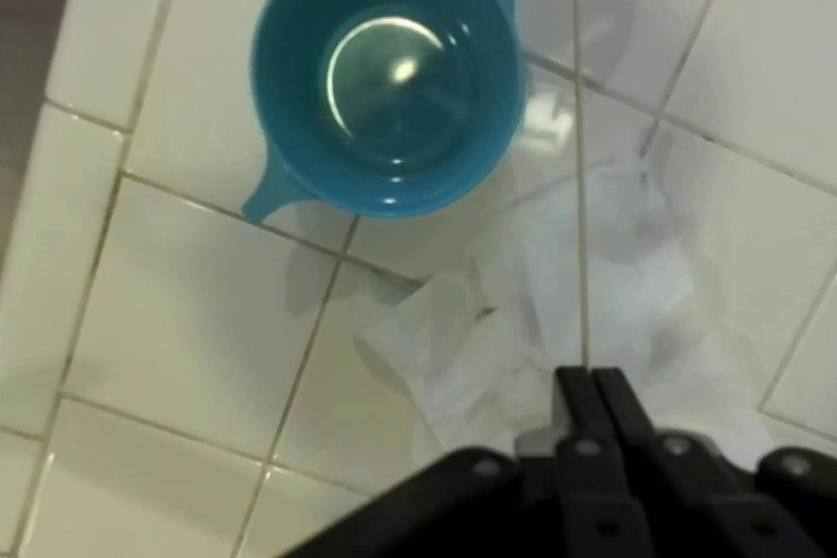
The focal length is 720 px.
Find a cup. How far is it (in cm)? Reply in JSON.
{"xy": [389, 190], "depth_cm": 29.5}
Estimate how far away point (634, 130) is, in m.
0.325
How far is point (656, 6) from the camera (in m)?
0.311
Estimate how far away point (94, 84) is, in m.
0.310
